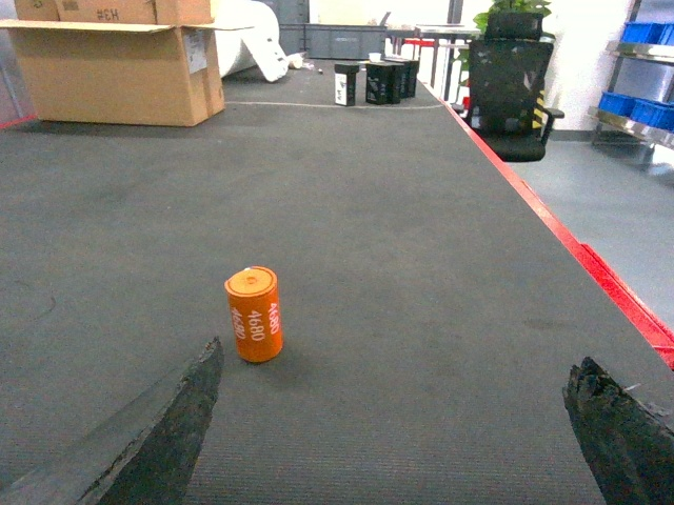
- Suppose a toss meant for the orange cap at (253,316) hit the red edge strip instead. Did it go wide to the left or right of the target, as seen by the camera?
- right
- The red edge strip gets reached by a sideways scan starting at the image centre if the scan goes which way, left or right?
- right
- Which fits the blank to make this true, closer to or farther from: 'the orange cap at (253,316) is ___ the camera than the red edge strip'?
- closer to
